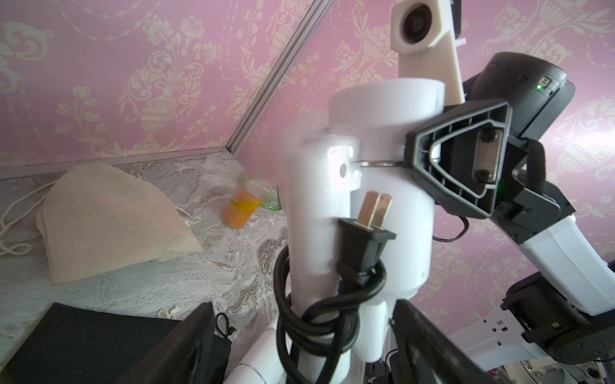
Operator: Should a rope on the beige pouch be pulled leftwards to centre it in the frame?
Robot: No.
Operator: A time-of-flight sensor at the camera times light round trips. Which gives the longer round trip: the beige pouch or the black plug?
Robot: The beige pouch.
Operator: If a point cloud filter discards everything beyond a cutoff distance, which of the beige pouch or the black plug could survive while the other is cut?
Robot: The black plug.
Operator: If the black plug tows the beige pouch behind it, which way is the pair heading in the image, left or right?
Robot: Right.
